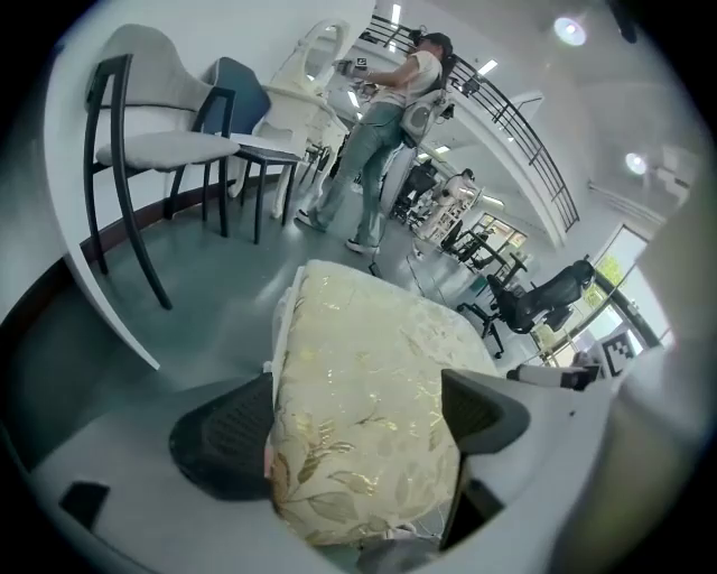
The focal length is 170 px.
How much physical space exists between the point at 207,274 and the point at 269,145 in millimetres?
658

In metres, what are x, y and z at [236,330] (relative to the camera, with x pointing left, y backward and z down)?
(0.389, -0.476, 0.130)

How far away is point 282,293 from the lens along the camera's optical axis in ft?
2.218

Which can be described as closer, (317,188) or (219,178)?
(219,178)

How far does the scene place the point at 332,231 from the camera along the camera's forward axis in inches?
51.87

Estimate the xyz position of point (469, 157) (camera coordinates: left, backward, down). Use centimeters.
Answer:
(-294.7, -321.5, -345.4)

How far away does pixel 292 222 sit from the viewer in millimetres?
1110

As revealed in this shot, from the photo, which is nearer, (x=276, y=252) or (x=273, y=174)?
(x=276, y=252)

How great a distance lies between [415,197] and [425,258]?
130.1cm

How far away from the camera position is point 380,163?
92.0 centimetres

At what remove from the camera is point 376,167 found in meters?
0.937

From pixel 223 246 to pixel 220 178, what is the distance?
0.304m

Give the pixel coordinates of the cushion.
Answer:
(359, 349)

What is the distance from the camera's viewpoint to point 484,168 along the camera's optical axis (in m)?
3.169

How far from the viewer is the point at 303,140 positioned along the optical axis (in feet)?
2.548

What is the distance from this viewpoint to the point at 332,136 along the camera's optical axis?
1.098m

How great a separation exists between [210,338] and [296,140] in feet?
3.525

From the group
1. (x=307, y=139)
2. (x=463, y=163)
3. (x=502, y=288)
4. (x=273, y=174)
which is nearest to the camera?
(x=307, y=139)
